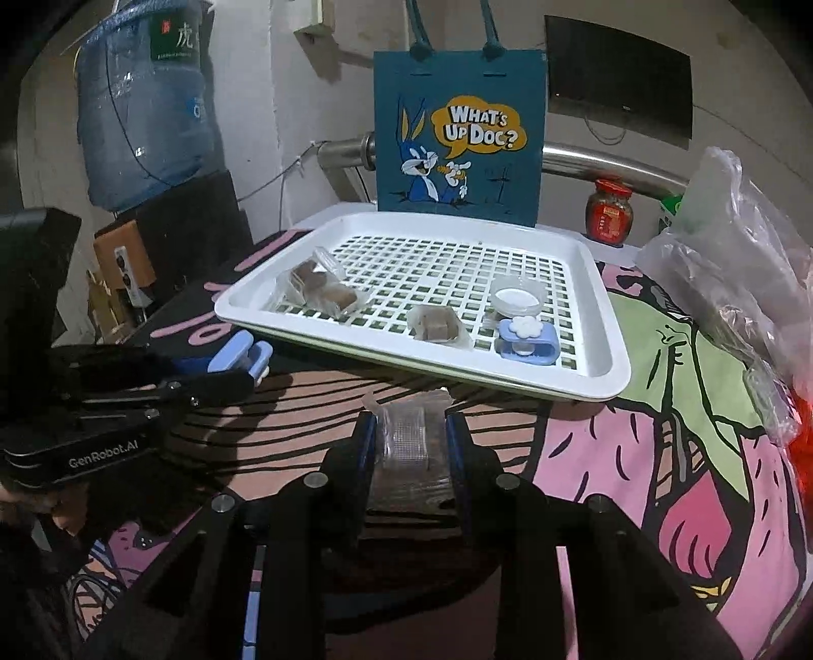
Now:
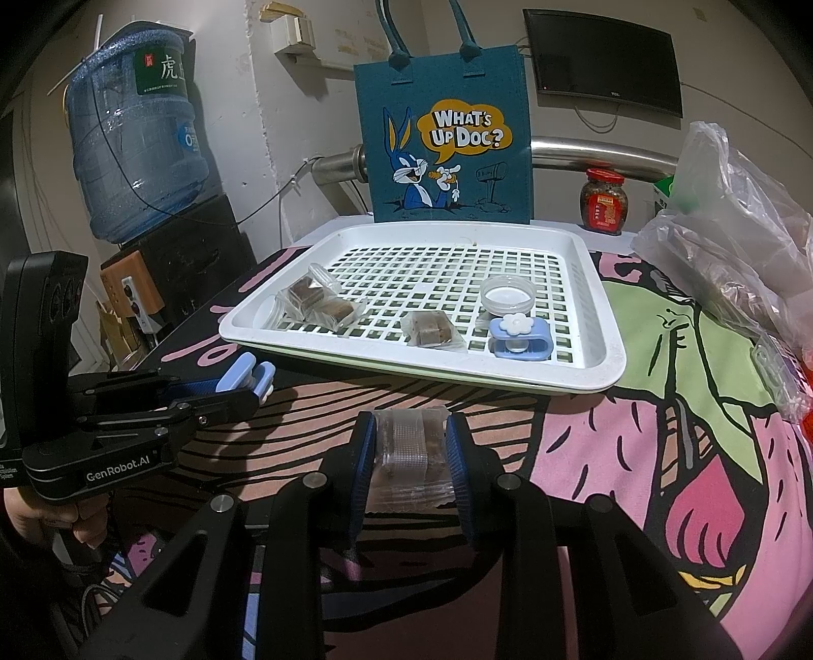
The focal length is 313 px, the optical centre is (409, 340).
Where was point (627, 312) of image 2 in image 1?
[628, 325]
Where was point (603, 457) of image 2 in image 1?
[602, 465]
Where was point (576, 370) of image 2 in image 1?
[581, 378]
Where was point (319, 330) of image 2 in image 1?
[319, 316]
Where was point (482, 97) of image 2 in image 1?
[500, 97]
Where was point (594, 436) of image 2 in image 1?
[594, 444]
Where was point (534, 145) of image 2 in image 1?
[545, 150]
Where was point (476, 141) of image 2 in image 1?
[490, 140]
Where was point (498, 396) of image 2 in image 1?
[501, 398]
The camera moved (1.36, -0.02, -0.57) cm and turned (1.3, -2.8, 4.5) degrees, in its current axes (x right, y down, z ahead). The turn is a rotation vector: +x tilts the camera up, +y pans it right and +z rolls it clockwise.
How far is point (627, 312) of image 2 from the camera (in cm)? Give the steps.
Match in image 1: (628, 325)
Lens distortion: too large to triangulate
Estimated depth ≈ 23.7 cm
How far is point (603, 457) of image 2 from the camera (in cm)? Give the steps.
Match in image 1: (602, 465)
Lens distortion: too large to triangulate
Estimated depth ≈ 14.1 cm
